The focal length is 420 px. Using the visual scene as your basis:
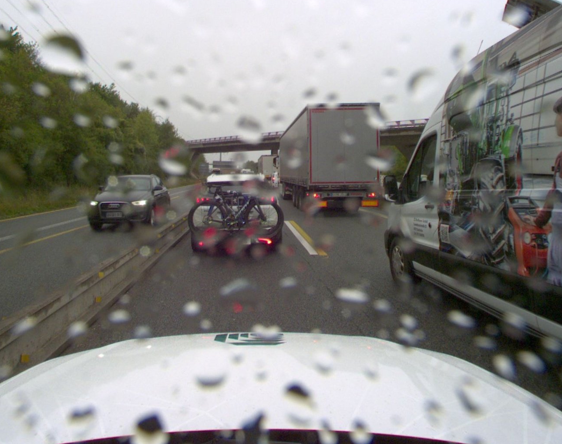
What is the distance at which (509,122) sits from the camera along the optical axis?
3352 mm

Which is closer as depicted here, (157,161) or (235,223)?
(235,223)

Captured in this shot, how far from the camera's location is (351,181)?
1491 cm

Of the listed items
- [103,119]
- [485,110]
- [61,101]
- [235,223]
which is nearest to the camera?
[485,110]

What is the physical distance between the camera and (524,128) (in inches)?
125

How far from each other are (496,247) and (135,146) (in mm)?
45793

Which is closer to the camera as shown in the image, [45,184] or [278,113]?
[278,113]

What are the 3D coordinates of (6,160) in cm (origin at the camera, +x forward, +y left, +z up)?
(2095, 1461, 323)

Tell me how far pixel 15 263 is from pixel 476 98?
7.51 meters

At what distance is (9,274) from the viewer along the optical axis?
641 cm

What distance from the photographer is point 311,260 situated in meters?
7.55

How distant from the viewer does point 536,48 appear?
3.07 metres

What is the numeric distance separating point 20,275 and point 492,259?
21.1 feet

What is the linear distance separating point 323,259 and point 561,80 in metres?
5.15

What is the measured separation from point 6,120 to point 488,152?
23.5m

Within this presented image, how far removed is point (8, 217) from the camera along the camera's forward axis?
1570 centimetres

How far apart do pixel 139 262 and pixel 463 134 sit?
471 centimetres

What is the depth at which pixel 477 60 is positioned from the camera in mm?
3899

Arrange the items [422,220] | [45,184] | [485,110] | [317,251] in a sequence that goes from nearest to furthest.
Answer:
1. [485,110]
2. [422,220]
3. [317,251]
4. [45,184]

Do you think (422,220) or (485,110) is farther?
(422,220)

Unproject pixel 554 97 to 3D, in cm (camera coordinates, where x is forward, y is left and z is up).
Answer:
(290, -180, 83)

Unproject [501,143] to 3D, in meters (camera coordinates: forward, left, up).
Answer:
(3.42, -1.70, 0.62)

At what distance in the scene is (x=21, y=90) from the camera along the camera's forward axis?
29.2m
